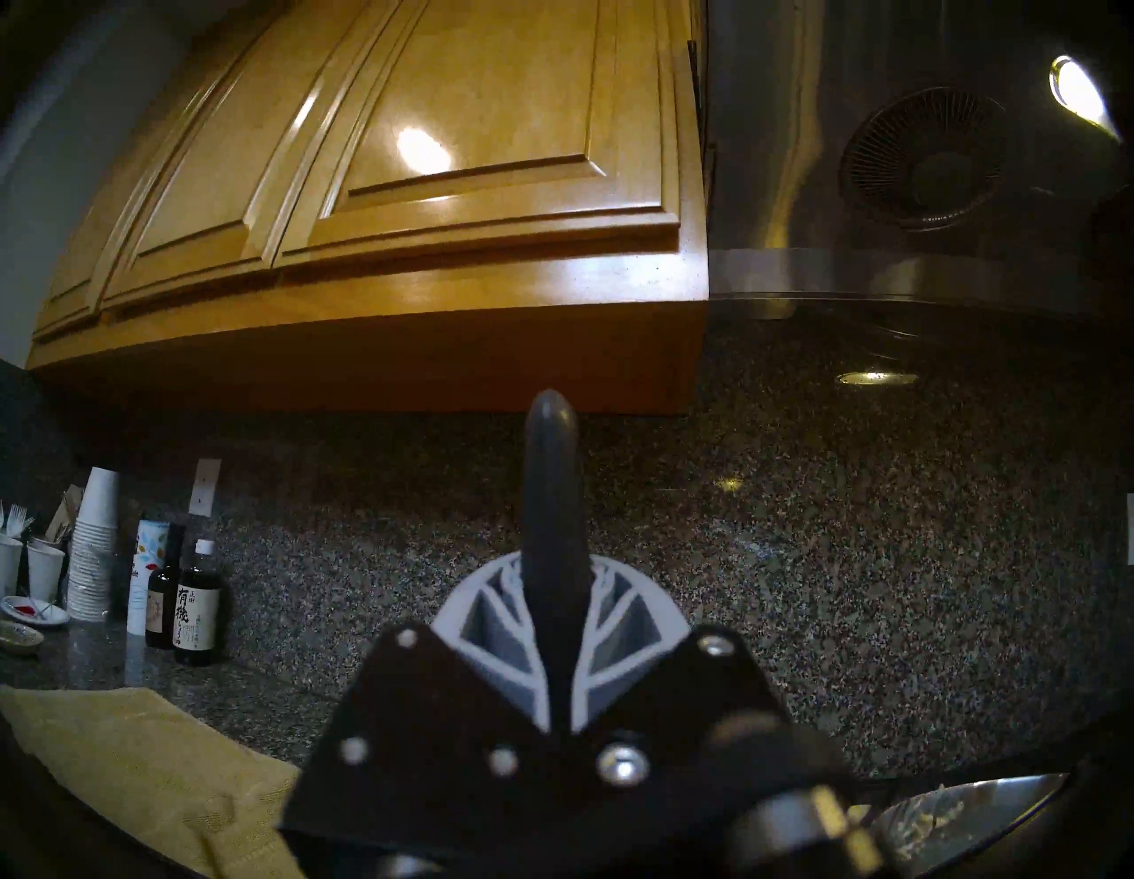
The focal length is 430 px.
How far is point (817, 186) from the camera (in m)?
0.435
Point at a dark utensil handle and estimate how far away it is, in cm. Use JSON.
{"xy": [553, 490], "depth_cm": 10.6}
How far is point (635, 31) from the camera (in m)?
0.400
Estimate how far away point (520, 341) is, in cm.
41.9
